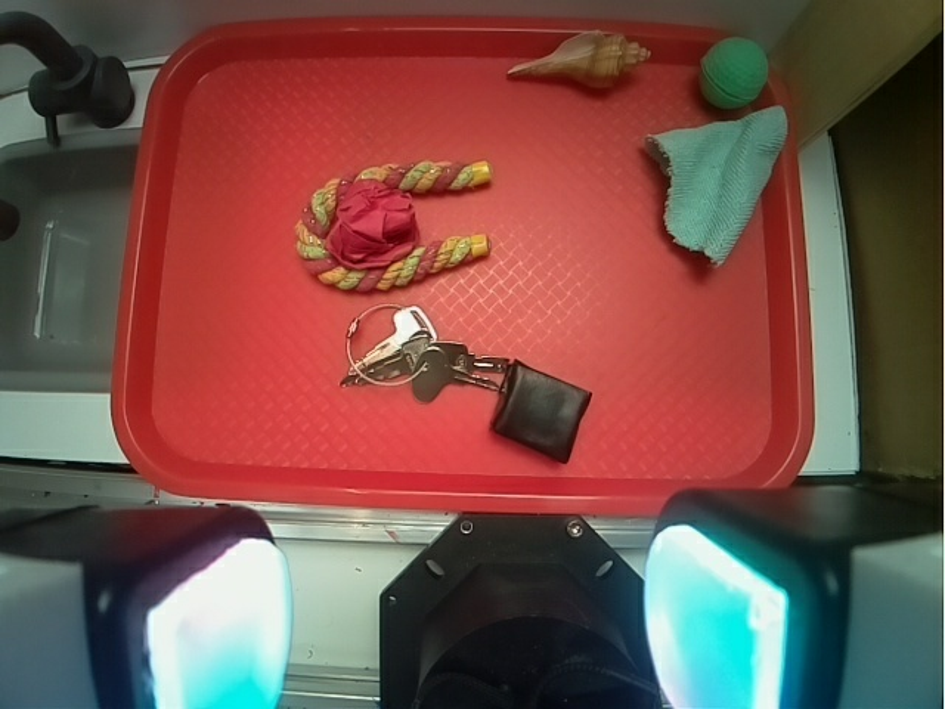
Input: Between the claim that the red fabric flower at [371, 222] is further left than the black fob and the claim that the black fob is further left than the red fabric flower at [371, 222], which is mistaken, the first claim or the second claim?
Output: The second claim.
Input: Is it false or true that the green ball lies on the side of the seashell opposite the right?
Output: False.
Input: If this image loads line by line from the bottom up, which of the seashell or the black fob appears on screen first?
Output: The black fob.
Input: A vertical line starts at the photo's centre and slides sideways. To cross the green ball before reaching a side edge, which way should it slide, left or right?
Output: Right.
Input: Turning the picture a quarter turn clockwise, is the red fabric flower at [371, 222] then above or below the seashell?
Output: Above.
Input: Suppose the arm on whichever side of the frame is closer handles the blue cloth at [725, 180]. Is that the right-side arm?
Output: Yes.
